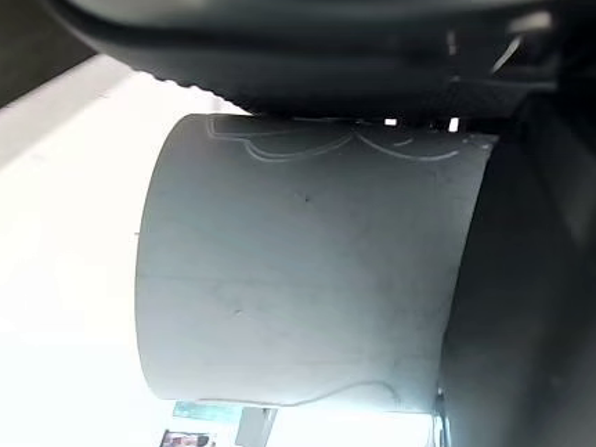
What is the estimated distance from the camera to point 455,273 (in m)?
0.070

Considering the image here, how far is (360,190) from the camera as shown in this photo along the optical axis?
0.246 feet

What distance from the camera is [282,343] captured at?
7.5 centimetres

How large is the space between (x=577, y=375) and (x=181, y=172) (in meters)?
0.070

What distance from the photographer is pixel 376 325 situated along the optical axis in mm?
72

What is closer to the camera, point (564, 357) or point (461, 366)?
point (564, 357)

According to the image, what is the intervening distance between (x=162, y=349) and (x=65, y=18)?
54mm

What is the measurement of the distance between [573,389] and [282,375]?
0.048 m

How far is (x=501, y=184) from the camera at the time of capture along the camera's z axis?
57 mm

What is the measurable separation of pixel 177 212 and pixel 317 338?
0.034m

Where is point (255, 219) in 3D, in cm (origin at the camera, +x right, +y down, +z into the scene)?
(-0.7, -0.1, 7.6)

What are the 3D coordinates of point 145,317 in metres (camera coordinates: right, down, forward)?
(-0.026, 0.017, 0.079)

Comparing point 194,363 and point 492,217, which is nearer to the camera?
point 492,217

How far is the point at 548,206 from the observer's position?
0.145 ft

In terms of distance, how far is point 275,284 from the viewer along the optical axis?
7.4 cm

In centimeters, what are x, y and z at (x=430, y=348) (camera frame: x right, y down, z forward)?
(2.4, 2.2, 7.1)

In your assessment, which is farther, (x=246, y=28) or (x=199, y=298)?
(x=199, y=298)

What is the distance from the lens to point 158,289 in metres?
0.078

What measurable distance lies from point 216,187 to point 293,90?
0.023 meters

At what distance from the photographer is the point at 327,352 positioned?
2.92 inches
